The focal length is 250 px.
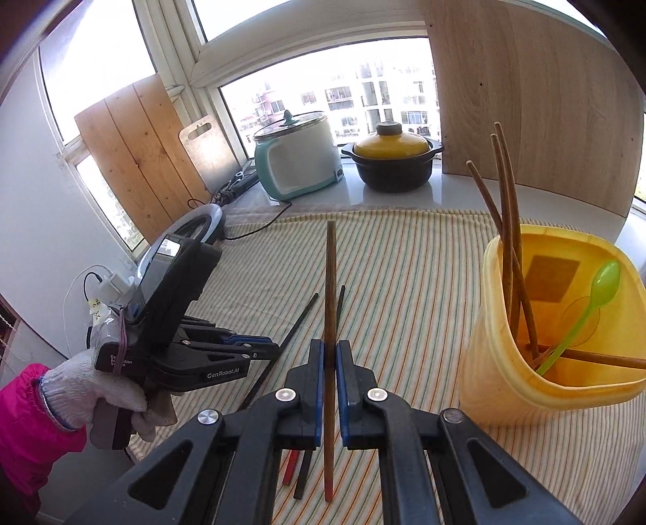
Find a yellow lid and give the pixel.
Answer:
(391, 145)

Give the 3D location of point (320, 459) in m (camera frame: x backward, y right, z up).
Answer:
(-0.184, -0.003, -0.163)

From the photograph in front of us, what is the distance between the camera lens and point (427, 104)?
1.444 feet

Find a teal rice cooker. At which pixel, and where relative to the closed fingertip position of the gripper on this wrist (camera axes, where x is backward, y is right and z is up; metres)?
(298,155), offset (-0.308, -0.051, 0.279)

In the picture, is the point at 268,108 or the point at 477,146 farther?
the point at 268,108

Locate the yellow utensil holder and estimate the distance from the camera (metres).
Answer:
[521,387], 0.074 metres

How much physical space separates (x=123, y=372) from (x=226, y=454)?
0.11 meters

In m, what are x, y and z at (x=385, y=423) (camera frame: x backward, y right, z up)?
(-0.066, 0.019, -0.044)

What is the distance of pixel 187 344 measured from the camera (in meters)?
0.17

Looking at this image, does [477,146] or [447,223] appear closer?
[447,223]

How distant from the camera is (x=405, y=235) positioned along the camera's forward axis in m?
0.35

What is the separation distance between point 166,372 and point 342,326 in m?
0.19

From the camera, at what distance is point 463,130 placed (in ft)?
1.20

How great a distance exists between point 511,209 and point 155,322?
231 mm

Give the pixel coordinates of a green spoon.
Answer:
(594, 299)

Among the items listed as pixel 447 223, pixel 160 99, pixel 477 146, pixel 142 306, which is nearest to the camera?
pixel 142 306

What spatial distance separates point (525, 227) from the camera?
0.401 ft

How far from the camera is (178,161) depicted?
53.1 cm

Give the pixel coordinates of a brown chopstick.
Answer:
[330, 282]

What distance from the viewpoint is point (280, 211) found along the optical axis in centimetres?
45.2

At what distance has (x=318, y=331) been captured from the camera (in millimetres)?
279

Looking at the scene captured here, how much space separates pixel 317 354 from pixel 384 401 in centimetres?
3.9
